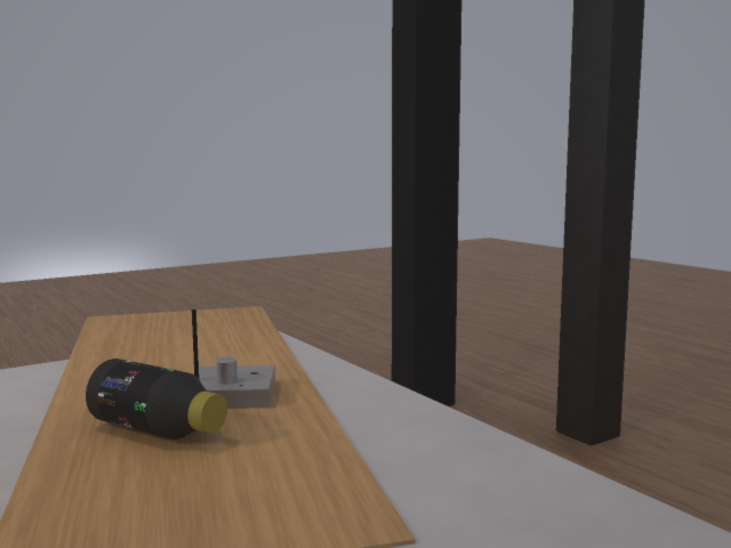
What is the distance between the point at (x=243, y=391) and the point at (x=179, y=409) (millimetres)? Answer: 96 millimeters
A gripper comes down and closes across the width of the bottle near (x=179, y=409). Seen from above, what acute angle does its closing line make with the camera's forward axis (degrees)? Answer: 31 deg
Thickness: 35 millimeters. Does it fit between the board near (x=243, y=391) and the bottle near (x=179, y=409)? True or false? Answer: false
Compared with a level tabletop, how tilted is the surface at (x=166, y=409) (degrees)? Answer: 79 deg
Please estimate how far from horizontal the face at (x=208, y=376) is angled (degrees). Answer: 0 deg
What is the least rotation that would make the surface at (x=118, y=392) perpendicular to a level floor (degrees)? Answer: 25 deg
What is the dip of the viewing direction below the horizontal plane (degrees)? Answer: 10 deg
